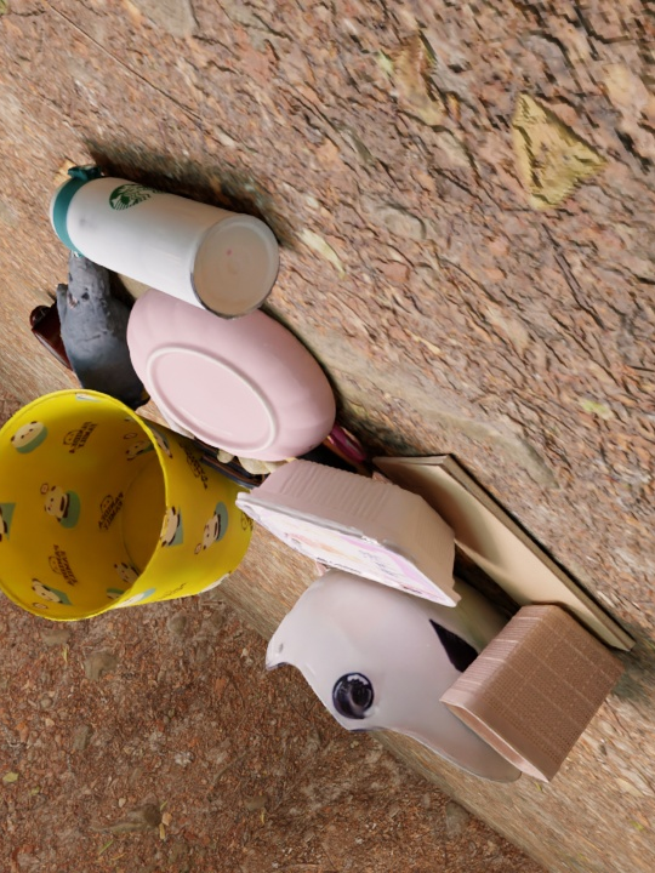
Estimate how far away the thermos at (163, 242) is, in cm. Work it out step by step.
Opposite edges: (50, 202), (277, 278)
True size across the view ≈ 16.7 cm
Size in the image = √((277 - 50)² + (278 - 202)²) = 239 px
Focal length ≈ 1110 px
Depth = focal length × true size / size in the image = 1110 × 16.7 / 239 = 77.6 cm
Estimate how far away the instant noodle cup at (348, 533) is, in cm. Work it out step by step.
Opposite edges: (237, 495), (453, 570)
True size across the view ≈ 19.0 cm
Size in the image = √((453 - 237)² + (570 - 495)²) = 229 px
Depth = focal length × true size / size in the image = 1110 × 19.0 / 229 = 92.1 cm
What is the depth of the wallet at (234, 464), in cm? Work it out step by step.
Opposite edges: (191, 441), (261, 483)
True size across the view ≈ 8.7 cm
Size in the image = √((261 - 191)² + (483 - 441)²) = 82 px
Depth = focal length × true size / size in the image = 1110 × 8.7 / 82 = 117.8 cm
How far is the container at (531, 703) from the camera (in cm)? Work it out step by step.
Opposite edges: (590, 632), (490, 746)
True size across the view ≈ 12.1 cm
Size in the image = √((590 - 490)² + (746 - 632)²) = 152 px
Depth = focal length × true size / size in the image = 1110 × 12.1 / 152 = 88.4 cm
